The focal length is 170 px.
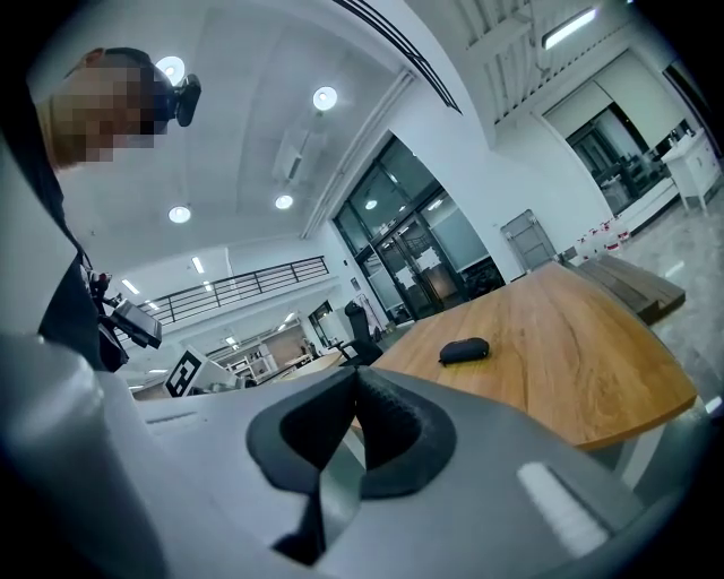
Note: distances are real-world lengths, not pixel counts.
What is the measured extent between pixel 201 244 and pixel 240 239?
1.183m

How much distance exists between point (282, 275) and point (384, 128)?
4.892 metres

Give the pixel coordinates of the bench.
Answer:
(636, 287)

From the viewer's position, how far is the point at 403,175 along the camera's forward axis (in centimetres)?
373.1

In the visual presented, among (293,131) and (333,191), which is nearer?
(293,131)

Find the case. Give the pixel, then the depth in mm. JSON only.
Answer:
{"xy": [464, 351], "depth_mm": 416}

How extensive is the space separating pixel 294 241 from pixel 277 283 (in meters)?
1.873

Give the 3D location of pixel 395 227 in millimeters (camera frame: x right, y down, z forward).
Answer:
(928, -1441, 4211)

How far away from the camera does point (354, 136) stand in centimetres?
359.9

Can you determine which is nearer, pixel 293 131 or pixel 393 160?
pixel 293 131

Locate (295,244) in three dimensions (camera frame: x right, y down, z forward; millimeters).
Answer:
(-2252, -1395, 5797)

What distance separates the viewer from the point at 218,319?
11.576 feet

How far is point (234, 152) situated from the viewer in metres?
2.899

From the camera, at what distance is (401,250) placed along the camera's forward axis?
169.94 inches

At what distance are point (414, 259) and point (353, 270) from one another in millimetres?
1980

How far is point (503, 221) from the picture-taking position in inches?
90.56

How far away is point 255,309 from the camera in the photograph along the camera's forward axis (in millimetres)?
4147

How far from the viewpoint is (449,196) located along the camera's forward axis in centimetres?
312.9

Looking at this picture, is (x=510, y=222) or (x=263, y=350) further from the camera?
(x=263, y=350)
